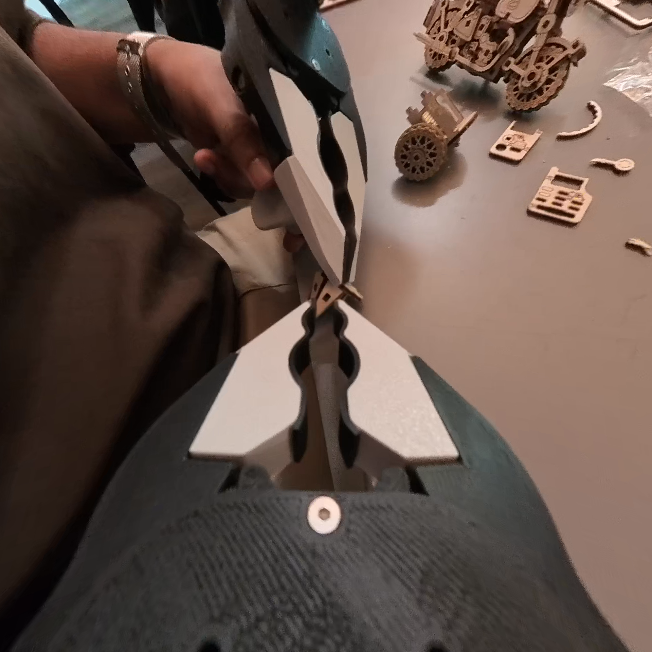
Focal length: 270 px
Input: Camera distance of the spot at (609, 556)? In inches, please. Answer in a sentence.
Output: I'd estimate 4.5 in.
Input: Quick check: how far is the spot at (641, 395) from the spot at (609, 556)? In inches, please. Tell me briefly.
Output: Around 2.9 in, point to point.
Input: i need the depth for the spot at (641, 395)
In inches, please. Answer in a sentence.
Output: I'd estimate 5.1 in.
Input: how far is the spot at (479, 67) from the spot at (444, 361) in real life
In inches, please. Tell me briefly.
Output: Just about 8.6 in.
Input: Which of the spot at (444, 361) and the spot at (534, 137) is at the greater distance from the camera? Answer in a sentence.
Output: The spot at (534, 137) sits farther back.
